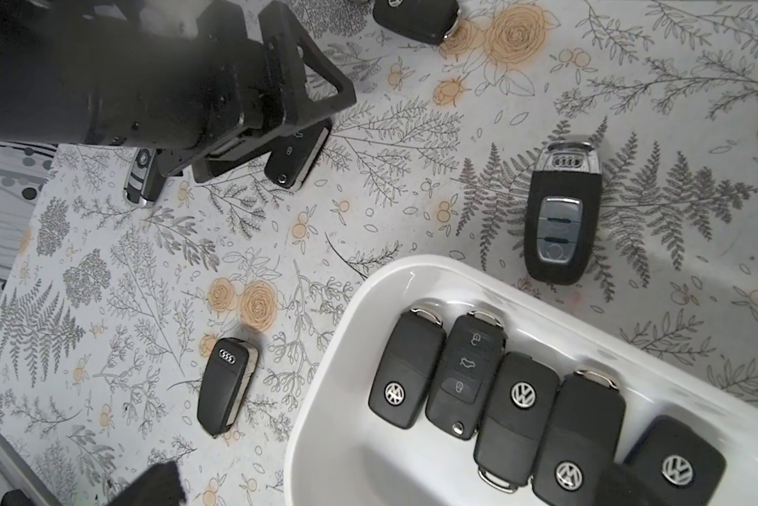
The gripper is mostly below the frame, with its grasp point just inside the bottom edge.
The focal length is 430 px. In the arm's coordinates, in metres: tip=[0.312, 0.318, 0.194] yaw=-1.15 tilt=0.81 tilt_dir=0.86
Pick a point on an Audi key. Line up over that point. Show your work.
Audi key: pixel (227, 386)
Where the gripper would land: (507, 414)
Offset right in the picture ≈ -0.200 m
Offset up in the picture ≈ 0.008 m
Picture right, in the arm's axes = (cos(yaw), sin(yaw)) = (cos(-1.15), sin(-1.15)) = (0.408, -0.913)
Picture up, in the arm's axes = (-sin(yaw), cos(yaw)) = (0.913, 0.408)
Move = offset right * picture right + offset up * picture up = -0.200 * (0.408, -0.913) + 0.008 * (0.913, 0.408) = (-0.074, 0.186) m
Goal = tip + move = (0.312, 0.318) + (-0.074, 0.186) = (0.238, 0.504) m
Length of the move = sqrt((-0.074)^2 + 0.186^2) = 0.200 m
Lined up to begin with (within 0.02 m)? 0.200 >= 0.02, so no
